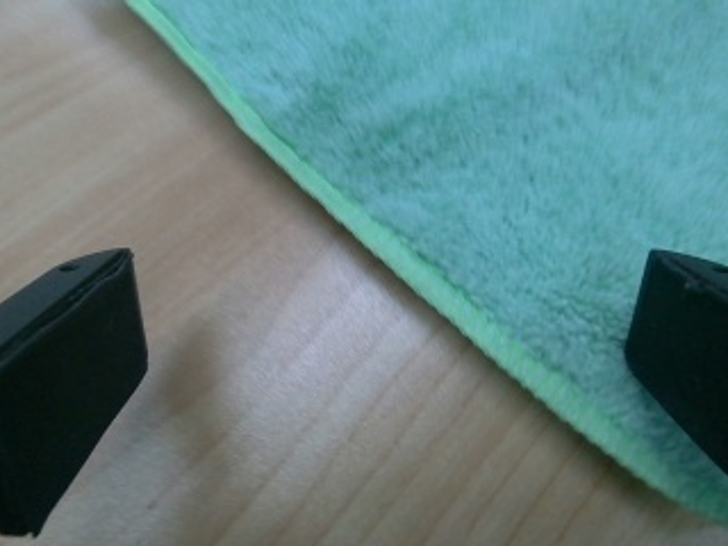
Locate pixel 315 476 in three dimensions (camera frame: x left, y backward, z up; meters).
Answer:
(0.009, -0.095, -0.039)

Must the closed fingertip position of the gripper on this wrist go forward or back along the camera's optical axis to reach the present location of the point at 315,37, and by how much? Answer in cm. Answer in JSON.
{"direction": "forward", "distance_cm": 2.2}

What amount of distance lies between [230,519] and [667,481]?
0.253ft

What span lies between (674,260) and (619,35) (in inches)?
2.67

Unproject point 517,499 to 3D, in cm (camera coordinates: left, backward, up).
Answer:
(-2.9, -9.3, -4.2)

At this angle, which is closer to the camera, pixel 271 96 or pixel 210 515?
pixel 210 515

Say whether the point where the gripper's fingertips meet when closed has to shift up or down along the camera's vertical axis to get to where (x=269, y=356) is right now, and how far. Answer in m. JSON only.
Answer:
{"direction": "down", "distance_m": 0.022}

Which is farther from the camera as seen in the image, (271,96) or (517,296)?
(271,96)

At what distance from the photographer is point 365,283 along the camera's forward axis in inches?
4.31

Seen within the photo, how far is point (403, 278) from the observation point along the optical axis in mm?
105

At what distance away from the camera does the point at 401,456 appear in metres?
0.096

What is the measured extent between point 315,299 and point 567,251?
2.07 inches

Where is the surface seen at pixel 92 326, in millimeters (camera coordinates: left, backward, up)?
(40, -72, -8)

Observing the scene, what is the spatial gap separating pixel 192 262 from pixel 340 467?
0.056 meters

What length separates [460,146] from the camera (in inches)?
4.13

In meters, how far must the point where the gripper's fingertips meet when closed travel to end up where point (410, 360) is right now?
0.024

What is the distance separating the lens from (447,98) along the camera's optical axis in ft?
0.359

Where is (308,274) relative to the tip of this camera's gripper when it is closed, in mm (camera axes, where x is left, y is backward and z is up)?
(15, -3, -5)

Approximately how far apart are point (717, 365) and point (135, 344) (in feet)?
0.294

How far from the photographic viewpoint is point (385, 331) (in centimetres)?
10.5

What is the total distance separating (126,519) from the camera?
0.307 ft

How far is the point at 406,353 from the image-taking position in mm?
103

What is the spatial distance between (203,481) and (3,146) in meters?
0.103

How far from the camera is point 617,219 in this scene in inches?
3.88
